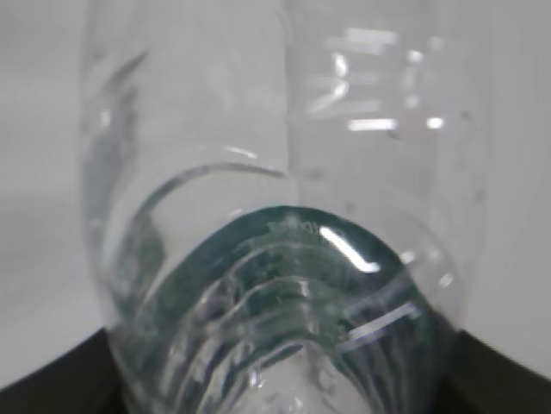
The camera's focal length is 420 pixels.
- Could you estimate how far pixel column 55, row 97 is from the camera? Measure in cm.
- Roughly 27.5 cm.
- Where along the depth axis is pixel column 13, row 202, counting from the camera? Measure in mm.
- Roughly 263 mm.
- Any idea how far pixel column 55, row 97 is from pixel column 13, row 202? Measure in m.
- Roughly 0.071 m.
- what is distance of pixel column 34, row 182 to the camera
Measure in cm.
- Roughly 26.7 cm.
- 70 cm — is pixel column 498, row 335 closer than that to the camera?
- Yes.
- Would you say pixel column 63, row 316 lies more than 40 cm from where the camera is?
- No.
